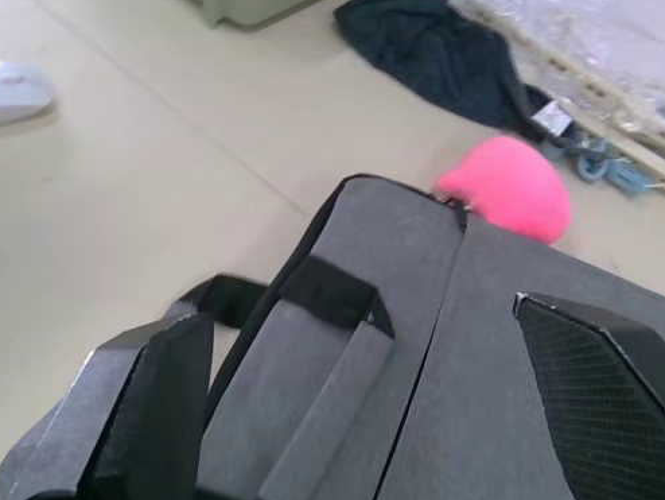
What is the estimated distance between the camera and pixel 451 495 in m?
0.254

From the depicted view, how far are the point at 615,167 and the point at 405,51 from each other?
237 millimetres

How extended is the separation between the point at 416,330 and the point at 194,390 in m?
0.223

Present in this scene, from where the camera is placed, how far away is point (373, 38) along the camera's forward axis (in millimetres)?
573

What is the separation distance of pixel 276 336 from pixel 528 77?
413 mm

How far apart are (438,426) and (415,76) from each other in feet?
1.300

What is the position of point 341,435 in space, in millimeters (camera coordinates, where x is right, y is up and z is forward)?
(4, -88, 245)

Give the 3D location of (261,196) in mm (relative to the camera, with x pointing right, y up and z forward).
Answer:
(-55, 42, 412)

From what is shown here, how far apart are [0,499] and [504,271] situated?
1.082ft

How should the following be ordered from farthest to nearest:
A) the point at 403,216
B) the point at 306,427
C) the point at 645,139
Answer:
the point at 645,139 → the point at 403,216 → the point at 306,427

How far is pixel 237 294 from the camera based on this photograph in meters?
0.340

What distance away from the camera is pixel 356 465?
9.50 inches

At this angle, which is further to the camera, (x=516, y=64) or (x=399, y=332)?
(x=516, y=64)

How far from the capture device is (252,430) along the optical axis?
0.242 m

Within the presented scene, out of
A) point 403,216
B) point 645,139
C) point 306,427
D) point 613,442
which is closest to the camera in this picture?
point 613,442

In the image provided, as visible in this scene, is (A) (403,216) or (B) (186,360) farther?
(A) (403,216)

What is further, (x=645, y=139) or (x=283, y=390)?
(x=645, y=139)

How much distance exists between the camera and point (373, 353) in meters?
0.277

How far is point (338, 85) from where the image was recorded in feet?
1.744

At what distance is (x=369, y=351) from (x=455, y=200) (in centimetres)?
15.6

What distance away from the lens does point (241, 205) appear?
401 mm

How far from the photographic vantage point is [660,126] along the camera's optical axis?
0.530 metres

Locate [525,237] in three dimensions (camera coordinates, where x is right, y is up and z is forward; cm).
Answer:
(13.4, 0.8, 37.2)
